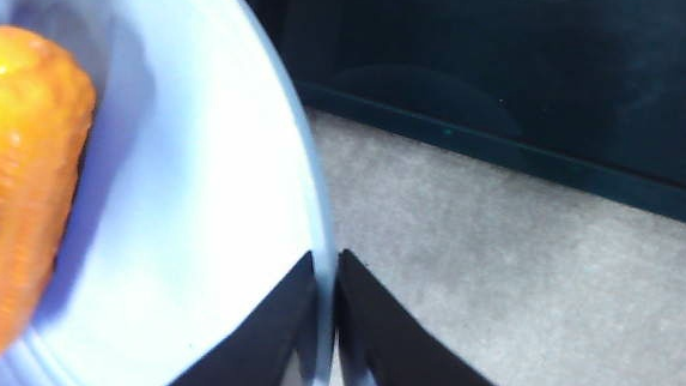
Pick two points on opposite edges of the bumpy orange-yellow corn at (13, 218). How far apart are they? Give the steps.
Actual span: about 9.9 cm
Opposite edges: (13, 28), (13, 339)
Span in the image = 339 - 28 = 311 px
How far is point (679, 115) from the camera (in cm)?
18.2
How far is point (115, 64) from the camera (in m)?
0.156
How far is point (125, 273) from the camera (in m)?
0.165
